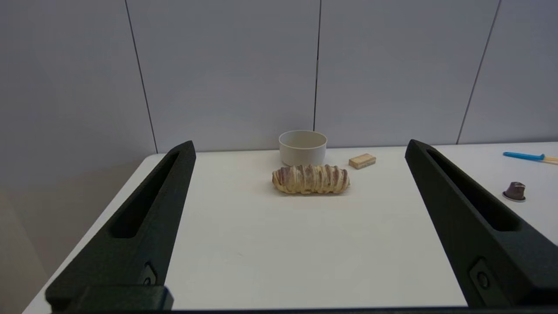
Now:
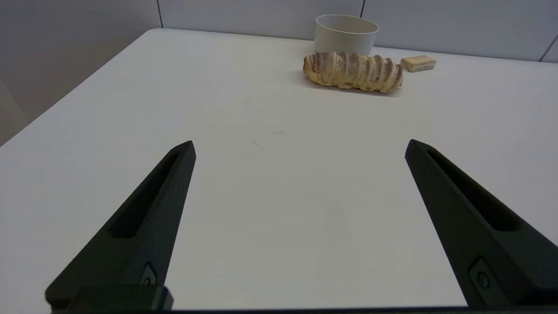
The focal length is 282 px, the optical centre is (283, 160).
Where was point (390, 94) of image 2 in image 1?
[342, 193]
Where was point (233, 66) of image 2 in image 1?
[217, 184]
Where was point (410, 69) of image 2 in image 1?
[357, 167]
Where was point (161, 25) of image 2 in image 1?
[156, 151]
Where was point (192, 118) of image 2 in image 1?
[189, 238]
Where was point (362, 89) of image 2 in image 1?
[319, 192]
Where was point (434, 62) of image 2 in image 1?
[374, 158]
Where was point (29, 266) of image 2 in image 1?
out of view
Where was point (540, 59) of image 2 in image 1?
[457, 142]
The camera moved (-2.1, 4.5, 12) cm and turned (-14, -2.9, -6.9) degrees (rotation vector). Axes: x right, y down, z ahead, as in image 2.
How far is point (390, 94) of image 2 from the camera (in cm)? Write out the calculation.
Match in image 1: (342, 193)
Lens distortion: small
Corrected for the turn = (342, 193) rotated by (14, 2.9, 6.9) degrees = (357, 132)
Disparity in y = 132 - 94 = 38 px
Pixels from centre = 132 - 160 = -28 px
Depth = (focal length * move down - pixels from centre * move ahead) / disparity = (282 * 4.5 - (-28) * 12) / 38 = (1269 - (-336)) / 38 = 1605 / 38 = 42.2 cm
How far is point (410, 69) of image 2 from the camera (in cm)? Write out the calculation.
Match in image 1: (357, 167)
Lens distortion: small
Corrected for the turn = (357, 167) rotated by (14, 2.9, 6.9) degrees = (377, 107)
Disparity in y = 107 - 69 = 38 px
Pixels from centre = 107 - 160 = -53 px
Depth = (focal length * move down - pixels from centre * move ahead) / disparity = (282 * 4.5 - (-53) * 12) / 38 = (1269 - (-636)) / 38 = 1905 / 38 = 50.1 cm
